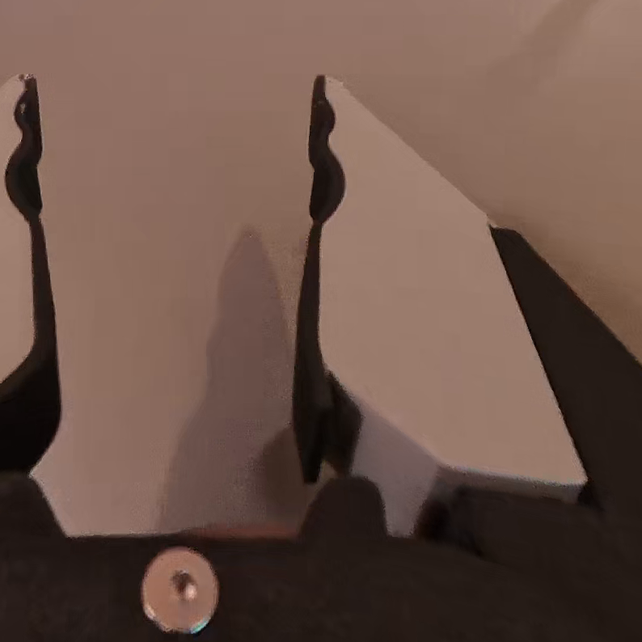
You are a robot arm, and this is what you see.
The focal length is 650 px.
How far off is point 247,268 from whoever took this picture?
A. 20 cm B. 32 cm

A. 20 cm

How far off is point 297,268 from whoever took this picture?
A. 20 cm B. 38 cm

A. 20 cm

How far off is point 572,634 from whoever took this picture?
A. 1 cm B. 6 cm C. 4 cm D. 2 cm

B. 6 cm

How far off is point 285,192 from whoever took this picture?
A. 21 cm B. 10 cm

A. 21 cm

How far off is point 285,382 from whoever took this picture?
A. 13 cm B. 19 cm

B. 19 cm

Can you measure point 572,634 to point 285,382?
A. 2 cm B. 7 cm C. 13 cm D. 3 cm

C. 13 cm

